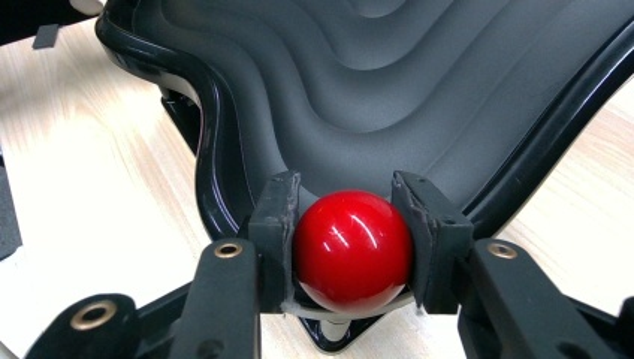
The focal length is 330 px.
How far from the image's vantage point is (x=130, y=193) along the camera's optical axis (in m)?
0.258

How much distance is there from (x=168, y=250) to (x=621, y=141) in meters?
0.390

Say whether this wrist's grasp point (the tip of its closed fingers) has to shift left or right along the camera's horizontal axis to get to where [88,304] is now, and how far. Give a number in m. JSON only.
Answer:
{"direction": "left", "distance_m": 0.050}

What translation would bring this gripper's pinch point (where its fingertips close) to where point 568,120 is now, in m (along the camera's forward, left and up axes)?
(0.013, -0.089, 0.029)

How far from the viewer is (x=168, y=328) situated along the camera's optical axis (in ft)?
0.209

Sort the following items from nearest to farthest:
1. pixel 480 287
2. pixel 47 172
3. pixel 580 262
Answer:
pixel 480 287 → pixel 580 262 → pixel 47 172

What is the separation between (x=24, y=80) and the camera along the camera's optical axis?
335mm

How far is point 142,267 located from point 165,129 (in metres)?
0.130

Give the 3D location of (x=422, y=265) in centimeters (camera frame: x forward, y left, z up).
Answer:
(8.1, -2.6, -2.1)

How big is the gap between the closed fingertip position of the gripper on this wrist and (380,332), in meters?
0.129

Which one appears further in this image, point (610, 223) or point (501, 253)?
point (610, 223)

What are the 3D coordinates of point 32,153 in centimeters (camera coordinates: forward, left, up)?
(28.1, 24.8, 2.2)

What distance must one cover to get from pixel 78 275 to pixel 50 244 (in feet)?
0.123

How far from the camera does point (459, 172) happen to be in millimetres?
140

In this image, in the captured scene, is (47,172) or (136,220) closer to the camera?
(136,220)

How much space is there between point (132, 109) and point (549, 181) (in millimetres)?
377

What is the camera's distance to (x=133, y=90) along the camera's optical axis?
1.073 ft

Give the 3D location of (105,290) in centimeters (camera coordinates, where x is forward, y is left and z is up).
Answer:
(21.5, 14.1, -7.5)

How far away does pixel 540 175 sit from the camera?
126mm

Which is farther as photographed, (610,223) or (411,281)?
(610,223)

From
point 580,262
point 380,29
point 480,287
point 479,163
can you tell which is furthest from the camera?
point 580,262

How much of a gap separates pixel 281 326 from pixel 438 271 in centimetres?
15.3

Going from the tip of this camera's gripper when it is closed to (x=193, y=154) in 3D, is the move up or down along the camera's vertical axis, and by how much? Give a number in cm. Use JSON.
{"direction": "up", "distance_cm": 2.7}

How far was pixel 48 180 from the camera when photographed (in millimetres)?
265

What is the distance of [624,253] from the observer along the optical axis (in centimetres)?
22.9

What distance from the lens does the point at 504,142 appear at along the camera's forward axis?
13.6 centimetres

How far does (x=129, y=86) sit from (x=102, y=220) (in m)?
0.156
